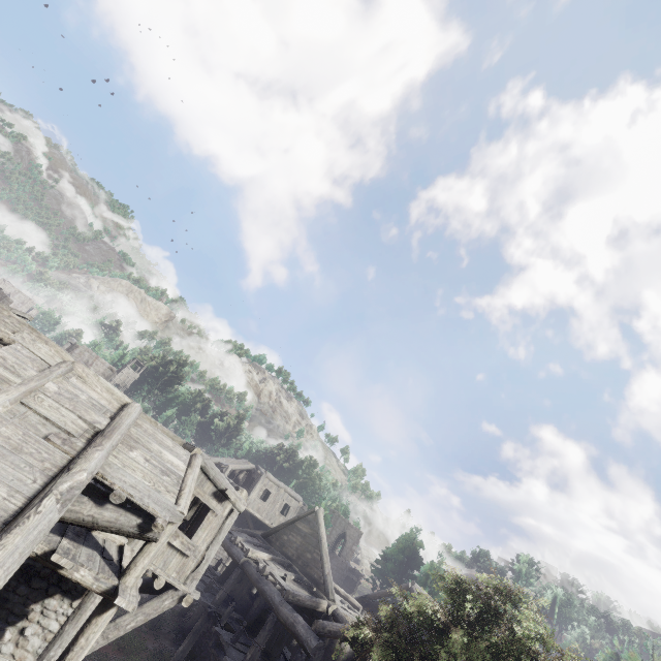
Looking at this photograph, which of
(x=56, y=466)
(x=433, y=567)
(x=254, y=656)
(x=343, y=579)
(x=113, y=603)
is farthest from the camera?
(x=343, y=579)

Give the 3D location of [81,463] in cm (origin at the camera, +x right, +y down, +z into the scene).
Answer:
(-511, 272, 677)

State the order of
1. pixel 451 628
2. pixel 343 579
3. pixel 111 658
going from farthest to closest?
1. pixel 343 579
2. pixel 111 658
3. pixel 451 628

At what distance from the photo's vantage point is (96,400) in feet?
30.0

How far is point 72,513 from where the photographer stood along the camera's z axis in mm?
7066

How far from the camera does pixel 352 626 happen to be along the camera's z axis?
10.4m

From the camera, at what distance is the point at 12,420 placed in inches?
265

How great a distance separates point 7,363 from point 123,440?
125 inches

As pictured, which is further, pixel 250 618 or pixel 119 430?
pixel 250 618

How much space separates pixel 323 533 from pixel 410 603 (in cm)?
705

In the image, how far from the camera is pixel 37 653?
798 centimetres

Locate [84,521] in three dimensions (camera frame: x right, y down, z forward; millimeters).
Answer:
(-5334, 4126, 7156)

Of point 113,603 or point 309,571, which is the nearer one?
point 113,603

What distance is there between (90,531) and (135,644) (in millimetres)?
11599

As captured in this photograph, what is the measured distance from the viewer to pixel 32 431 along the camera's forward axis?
6.93 meters

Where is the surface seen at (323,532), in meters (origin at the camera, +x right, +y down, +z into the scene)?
(-0.37, 11.04, 18.06)

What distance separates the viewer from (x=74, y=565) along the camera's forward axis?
6.71 m

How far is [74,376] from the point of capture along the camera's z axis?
9.23 m

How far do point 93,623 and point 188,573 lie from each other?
3.32 m

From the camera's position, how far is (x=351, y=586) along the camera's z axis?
41844 mm

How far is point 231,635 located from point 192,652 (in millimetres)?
5967

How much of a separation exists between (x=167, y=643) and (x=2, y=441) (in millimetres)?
18010
